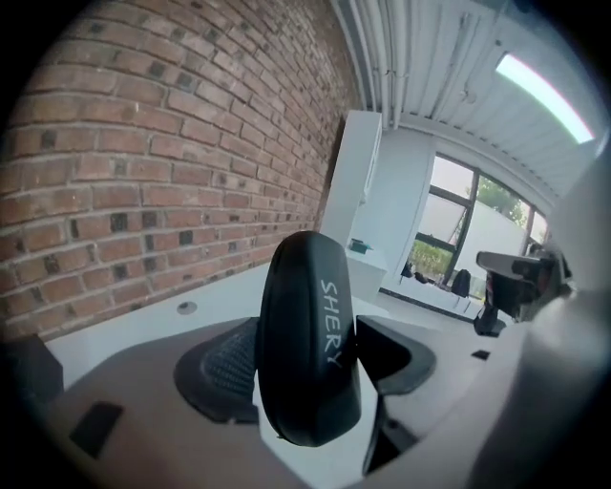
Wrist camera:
Input: I need to know: is the spot at pixel (349, 136) nearer the camera than the case located at (308, 345) is? True or false?
Output: False.
Input: Next, the distance between the spot at pixel (325, 215) and the case located at (308, 345).
Output: Approx. 1085 millimetres.
Input: Would you say the spot at pixel (406, 269) is behind the spot at pixel (339, 232), depth-wise, from the camera's view? True or false?
Output: True.
Input: Quick check: how far is the spot at pixel (418, 280) from the spot at pixel (214, 250)?
Output: Approx. 2730 millimetres.
